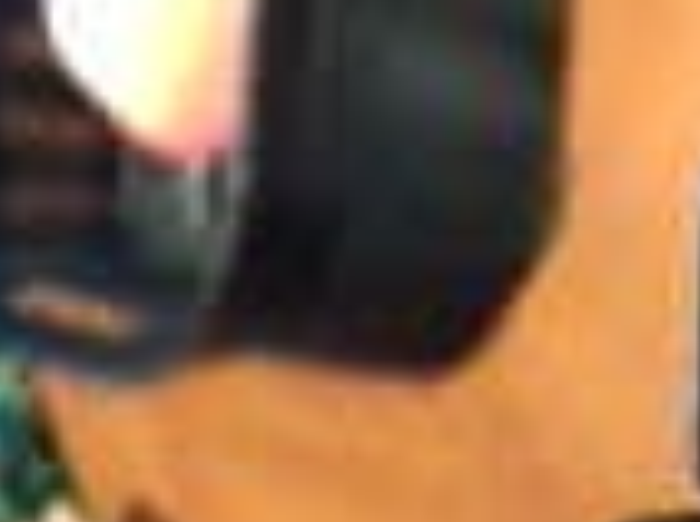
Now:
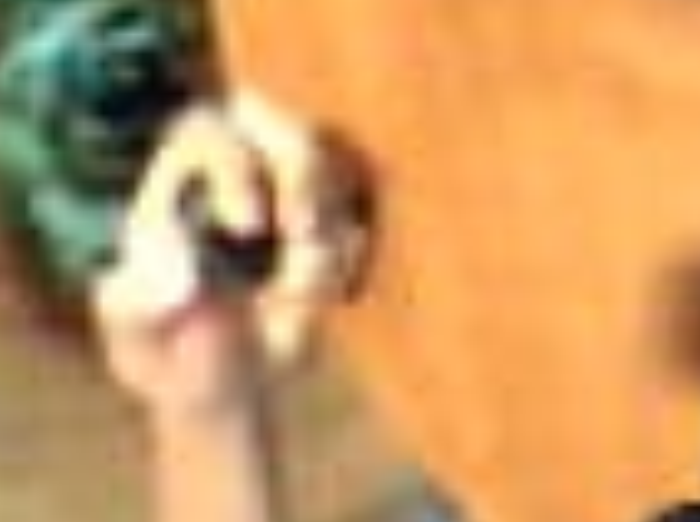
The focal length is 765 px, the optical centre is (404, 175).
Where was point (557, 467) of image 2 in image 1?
out of view
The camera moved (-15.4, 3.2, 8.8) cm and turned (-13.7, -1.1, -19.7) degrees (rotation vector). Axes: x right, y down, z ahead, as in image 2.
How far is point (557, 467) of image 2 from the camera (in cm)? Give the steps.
Match in image 1: out of view, so can't triangulate
Depth ≈ 27.0 cm
